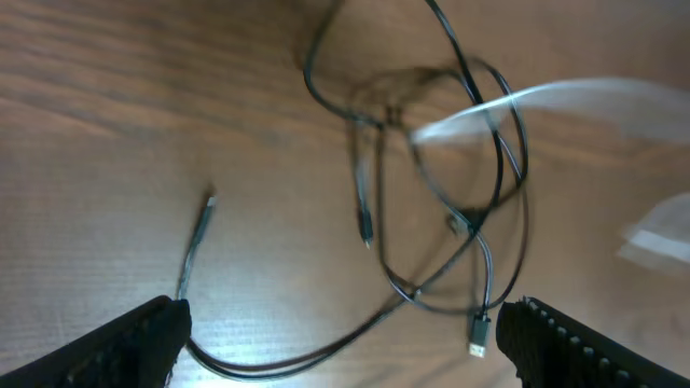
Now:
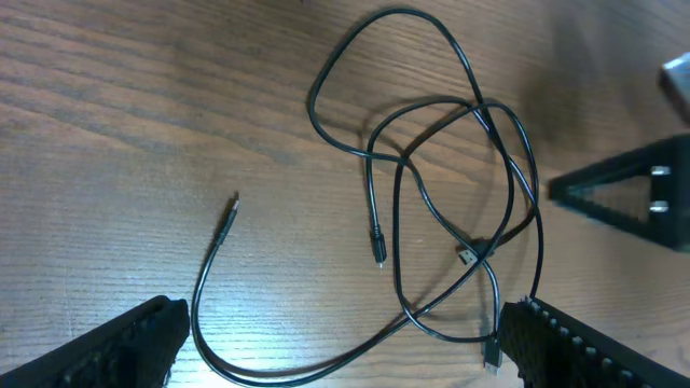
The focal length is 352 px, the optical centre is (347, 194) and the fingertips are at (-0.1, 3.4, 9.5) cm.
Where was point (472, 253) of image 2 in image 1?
[465, 225]
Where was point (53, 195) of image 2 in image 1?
[31, 184]
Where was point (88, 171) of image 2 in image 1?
[67, 159]
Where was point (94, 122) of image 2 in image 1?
[69, 107]
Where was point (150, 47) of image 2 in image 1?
[123, 26]
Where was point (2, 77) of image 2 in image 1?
out of view
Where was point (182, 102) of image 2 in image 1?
[161, 84]
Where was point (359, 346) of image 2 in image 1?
[354, 331]
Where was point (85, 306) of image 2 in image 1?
[73, 297]
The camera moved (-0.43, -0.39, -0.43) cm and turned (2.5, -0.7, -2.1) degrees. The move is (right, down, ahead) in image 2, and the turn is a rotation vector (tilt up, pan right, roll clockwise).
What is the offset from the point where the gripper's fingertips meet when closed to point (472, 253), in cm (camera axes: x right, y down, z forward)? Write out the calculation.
Match in image 1: (465, 225)
Lens distortion: small
Without the rotation = (465, 225) rotated by (-2.5, 0.7, 2.1) degrees = (469, 245)
Disparity in y = 245 - 253 = -8 px, too small to triangulate
Depth ≈ 31.8 cm
Right of the camera = (x - centre x) · depth / focal length = (472 - 347) · 31.8 / 352 = 11.3 cm
Down from the camera = (y - centre y) · depth / focal length = (253 - 194) · 31.8 / 352 = 5.3 cm
Offset = (right, down, depth) - fingertips = (11.3, 5.3, 31.8) - (-0.1, 3.4, 9.5) = (11.4, 1.9, 22.3) cm
Between the fingers? no
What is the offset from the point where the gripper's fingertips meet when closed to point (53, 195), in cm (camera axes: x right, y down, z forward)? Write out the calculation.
Match in image 1: (31, 184)
Lens distortion: small
Without the rotation = (31, 184) rotated by (-2.5, 0.7, 2.1) degrees = (39, 188)
Disparity in x = 39 - 53 = -14 px
Pixels from centre = 39 - 347 = -308 px
Depth = (focal length · move right - pixels from centre · move ahead) / disparity = (352 · (-0.43) - (-308) · (-0.43)) / (-14) = (-151.36 - 132.44) / (-14) = -283.8 / (-14) = 20.3 cm
Right of the camera ≈ -17.3 cm
Down from the camera ≈ 0.1 cm
Offset = (right, down, depth) - fingertips = (-17.3, 0.1, 20.3) - (-0.1, 3.4, 9.5) = (-17.2, -3.3, 10.8) cm
Between the fingers? no
